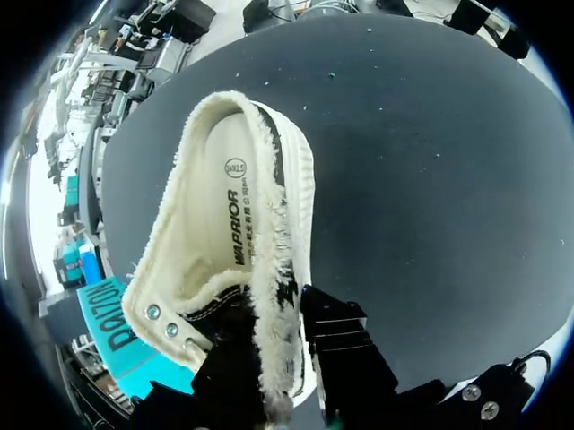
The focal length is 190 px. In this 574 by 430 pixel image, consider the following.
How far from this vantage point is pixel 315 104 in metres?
0.114

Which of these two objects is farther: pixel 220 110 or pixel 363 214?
pixel 363 214

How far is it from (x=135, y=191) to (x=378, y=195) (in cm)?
32.0

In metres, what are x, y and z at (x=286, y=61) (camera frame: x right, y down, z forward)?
(-0.005, -0.130, 0.115)

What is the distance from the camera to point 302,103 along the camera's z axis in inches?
4.60

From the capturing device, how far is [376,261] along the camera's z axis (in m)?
0.114

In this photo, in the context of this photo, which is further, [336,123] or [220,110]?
[336,123]

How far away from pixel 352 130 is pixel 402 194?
2.03 inches

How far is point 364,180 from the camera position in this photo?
0.111 metres

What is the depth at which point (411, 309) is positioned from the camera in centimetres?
10.8

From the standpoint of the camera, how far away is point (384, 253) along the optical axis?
112 mm

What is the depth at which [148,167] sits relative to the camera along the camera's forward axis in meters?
0.197

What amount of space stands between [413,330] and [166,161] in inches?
11.65

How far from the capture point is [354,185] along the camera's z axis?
0.114 m

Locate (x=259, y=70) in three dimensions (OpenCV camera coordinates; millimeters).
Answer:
(-28, -129, 124)

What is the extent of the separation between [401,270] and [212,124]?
0.494 ft
